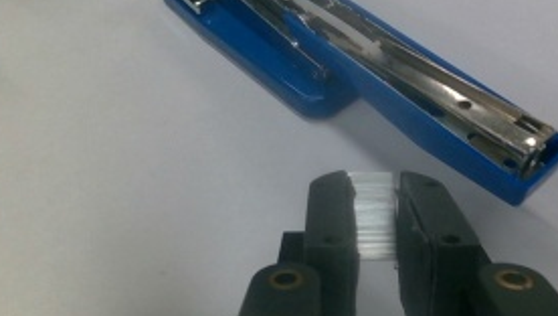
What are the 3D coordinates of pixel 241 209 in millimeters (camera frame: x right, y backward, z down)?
(-13, -166, 19)

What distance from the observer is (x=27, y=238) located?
174 millimetres

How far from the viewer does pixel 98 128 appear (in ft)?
0.66

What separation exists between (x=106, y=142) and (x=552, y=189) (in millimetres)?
179

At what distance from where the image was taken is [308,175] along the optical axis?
170mm

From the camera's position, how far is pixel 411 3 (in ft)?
0.72

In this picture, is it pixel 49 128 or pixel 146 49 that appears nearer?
pixel 49 128

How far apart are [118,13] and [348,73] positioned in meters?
0.15

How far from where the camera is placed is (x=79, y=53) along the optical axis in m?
0.23

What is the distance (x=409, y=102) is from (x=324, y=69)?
0.05 meters

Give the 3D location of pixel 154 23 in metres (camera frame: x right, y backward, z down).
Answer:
(-0.063, -0.240, -0.069)

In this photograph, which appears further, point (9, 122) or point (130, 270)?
point (9, 122)

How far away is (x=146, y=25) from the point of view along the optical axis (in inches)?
9.44

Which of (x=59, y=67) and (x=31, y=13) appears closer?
(x=59, y=67)

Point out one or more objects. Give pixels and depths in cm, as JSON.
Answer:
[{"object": "blue stapler", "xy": [364, 61], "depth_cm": 15.5}]

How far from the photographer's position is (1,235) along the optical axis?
0.18 metres

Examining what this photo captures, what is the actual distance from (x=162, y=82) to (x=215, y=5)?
4.6 centimetres

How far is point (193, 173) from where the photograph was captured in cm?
17.9
